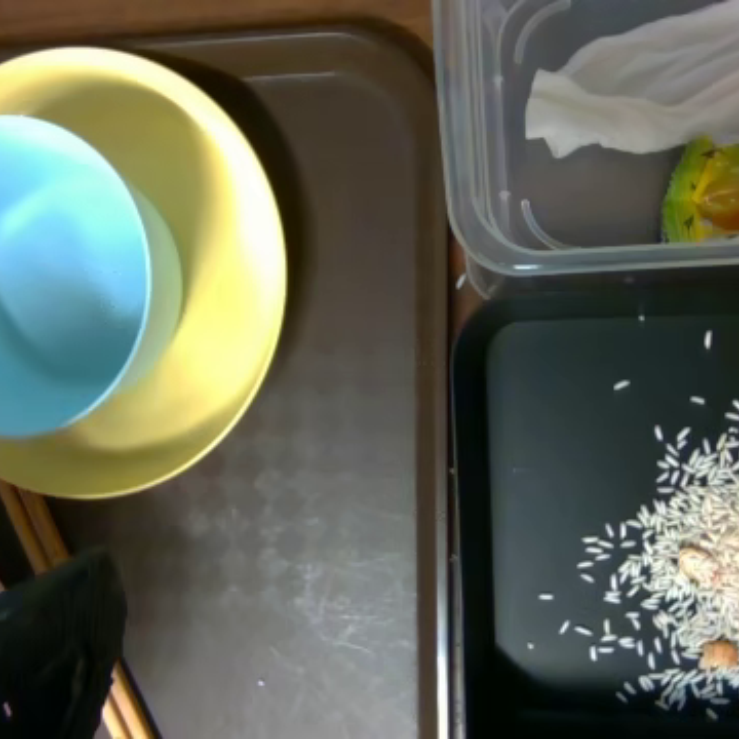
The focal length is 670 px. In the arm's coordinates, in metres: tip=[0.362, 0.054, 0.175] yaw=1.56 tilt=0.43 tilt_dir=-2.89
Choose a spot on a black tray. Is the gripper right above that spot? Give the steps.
Black tray: at (557, 450)
Going straight down, the gripper lands at: (498, 444)
Offset right in the picture ≈ 0.024 m
Offset up in the picture ≈ -0.003 m
Picture right, in the arm's axes = (cos(yaw), sin(yaw)) = (cos(1.56), sin(1.56)) = (0.011, 1.000)
Picture up, in the arm's axes = (-sin(yaw), cos(yaw)) = (-1.000, 0.011)
Move = offset right · picture right + offset up · picture up = 0.024 · (0.011, 1.000) + (-0.003) · (-1.000, 0.011) = (0.003, 0.024) m
Goal = tip + move = (0.362, 0.054) + (0.003, 0.024) = (0.365, 0.078) m
Length of the move = √(0.003² + 0.024²) = 0.024 m
Lined up (within 0.02 m)? 0.024 ≥ 0.02, so no
